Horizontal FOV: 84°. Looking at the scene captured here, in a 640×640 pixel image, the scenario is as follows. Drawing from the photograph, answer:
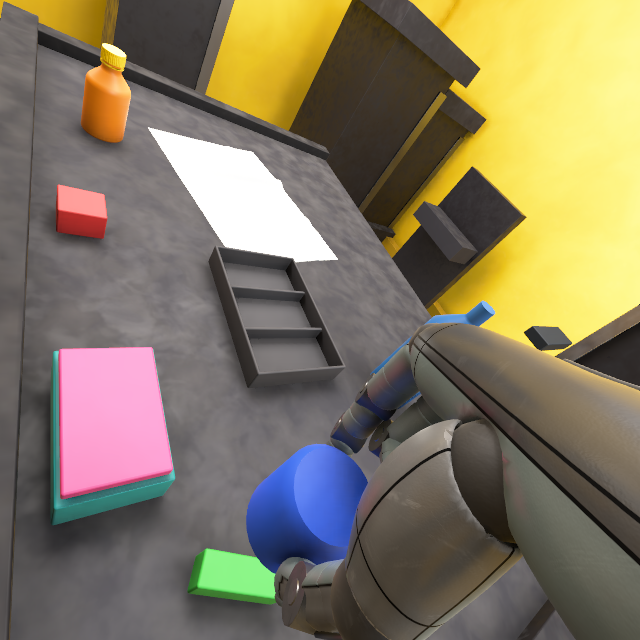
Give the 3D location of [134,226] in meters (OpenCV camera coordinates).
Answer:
(-0.264, -0.133, 0.503)

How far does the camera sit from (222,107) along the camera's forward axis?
89.1 cm

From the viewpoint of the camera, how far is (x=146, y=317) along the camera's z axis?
0.419 meters

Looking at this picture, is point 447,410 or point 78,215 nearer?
point 447,410

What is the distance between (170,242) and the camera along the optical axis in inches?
20.51

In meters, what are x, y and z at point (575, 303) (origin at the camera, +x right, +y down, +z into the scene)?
(1.315, -0.085, 1.818)

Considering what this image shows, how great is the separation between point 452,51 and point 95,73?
69.13 inches

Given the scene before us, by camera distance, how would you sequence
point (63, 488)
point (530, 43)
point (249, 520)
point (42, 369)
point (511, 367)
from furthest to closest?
point (530, 43)
point (42, 369)
point (63, 488)
point (249, 520)
point (511, 367)

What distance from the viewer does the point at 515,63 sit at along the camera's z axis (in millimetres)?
2078

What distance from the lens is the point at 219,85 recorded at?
2249 millimetres

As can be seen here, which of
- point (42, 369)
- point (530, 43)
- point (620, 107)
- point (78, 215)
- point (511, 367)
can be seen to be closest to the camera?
point (511, 367)

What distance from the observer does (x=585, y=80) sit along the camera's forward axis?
180.9cm

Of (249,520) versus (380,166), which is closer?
(249,520)

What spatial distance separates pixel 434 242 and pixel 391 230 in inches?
24.86

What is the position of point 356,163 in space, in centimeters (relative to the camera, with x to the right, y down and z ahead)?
(21.2, -90.7, 204.8)

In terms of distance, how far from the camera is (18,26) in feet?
2.011

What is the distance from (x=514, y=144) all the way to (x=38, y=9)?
2.565 m

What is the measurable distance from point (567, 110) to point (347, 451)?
7.938 feet

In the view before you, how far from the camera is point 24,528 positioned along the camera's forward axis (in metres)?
0.255

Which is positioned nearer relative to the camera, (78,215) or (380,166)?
(78,215)

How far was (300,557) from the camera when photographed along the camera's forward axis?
0.512 feet

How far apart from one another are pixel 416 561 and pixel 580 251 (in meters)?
2.206

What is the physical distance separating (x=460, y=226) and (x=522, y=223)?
354 mm
